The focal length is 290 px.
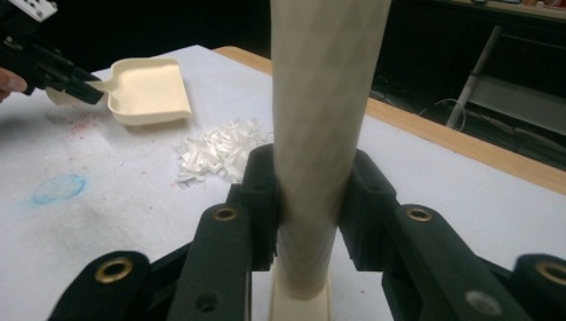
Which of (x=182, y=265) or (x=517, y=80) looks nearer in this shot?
(x=182, y=265)

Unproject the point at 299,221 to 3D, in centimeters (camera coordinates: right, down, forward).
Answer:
(0.5, 1.9, 9.2)

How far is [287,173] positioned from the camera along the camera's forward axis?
82 mm

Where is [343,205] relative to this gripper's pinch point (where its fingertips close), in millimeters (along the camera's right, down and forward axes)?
(11, 8, -20)

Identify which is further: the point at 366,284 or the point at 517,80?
the point at 517,80

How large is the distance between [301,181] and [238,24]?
157.9 cm

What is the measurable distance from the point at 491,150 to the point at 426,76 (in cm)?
141.9

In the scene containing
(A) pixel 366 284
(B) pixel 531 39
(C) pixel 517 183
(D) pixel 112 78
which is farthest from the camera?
(B) pixel 531 39

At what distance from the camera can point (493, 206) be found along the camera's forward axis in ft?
1.055

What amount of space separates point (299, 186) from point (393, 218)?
2.6 cm

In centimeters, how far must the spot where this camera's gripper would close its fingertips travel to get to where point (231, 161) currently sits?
24.5

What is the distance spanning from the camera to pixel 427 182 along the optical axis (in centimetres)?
34.8

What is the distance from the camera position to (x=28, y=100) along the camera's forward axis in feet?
1.481

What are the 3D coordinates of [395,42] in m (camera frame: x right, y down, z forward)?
(0.698, -0.728, 1.782)

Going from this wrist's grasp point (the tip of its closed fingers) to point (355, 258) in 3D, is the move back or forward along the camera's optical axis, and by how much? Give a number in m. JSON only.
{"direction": "back", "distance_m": 0.029}

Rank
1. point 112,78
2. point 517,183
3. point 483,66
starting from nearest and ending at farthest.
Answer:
point 517,183 < point 112,78 < point 483,66

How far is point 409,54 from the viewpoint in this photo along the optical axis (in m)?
1.727

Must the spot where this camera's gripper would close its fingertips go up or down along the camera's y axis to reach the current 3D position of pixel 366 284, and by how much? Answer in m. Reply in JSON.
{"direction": "down", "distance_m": 0.097}

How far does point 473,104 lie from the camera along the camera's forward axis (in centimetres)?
147.7

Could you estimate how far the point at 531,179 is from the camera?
0.385 meters

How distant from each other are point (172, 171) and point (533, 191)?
1.410ft

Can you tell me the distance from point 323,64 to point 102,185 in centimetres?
33.5

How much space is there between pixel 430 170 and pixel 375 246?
328 millimetres

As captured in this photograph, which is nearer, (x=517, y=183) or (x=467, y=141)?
(x=517, y=183)

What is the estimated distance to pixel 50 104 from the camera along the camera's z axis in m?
0.445

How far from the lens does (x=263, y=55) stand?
160.0 centimetres

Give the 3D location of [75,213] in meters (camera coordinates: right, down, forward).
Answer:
(-0.207, 0.053, 0.287)
